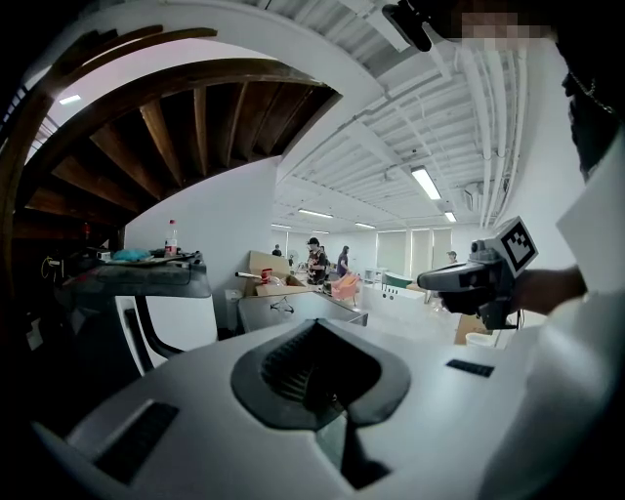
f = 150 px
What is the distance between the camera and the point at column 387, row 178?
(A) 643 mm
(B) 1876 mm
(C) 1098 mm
B
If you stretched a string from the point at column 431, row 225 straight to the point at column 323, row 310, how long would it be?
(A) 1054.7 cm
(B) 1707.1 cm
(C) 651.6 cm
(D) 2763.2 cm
C
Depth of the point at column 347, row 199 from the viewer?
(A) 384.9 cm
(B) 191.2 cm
A
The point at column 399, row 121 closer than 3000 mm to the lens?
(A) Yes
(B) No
A
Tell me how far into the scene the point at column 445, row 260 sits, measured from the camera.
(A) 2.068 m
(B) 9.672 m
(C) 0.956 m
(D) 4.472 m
D
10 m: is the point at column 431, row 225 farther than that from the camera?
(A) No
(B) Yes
A
